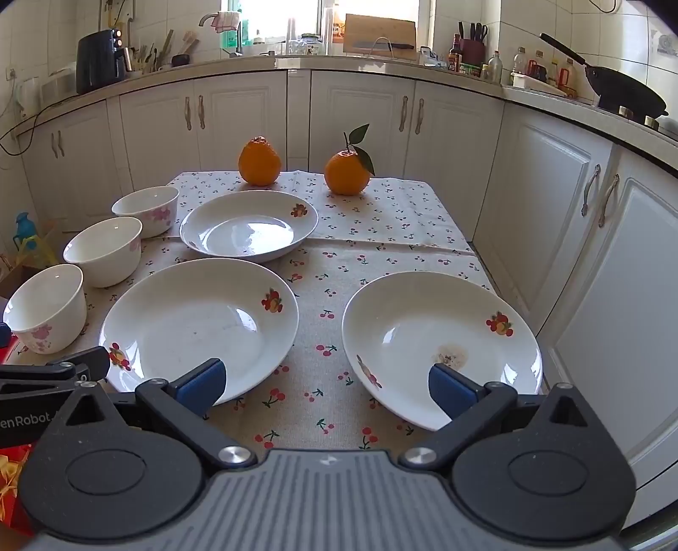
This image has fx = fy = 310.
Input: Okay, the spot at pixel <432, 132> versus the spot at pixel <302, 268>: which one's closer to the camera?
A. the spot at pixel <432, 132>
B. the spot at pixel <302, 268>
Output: B
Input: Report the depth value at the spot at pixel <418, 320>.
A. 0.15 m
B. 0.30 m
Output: B
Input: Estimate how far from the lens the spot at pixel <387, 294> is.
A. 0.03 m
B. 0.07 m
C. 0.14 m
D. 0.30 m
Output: D
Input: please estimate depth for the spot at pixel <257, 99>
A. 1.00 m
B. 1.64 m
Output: A
